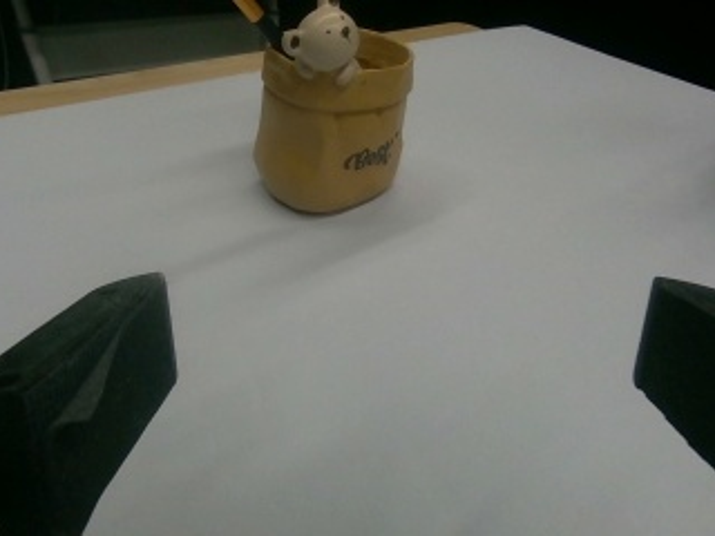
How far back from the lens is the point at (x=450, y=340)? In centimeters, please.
Approximately 20.9 centimeters.
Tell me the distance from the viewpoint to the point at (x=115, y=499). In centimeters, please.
It's about 14.7 centimeters away.
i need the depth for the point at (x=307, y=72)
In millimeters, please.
Somewhere near 215 millimeters.
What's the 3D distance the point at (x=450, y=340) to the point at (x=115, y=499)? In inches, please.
5.3 inches or so.
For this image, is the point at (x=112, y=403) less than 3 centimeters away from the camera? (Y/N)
N
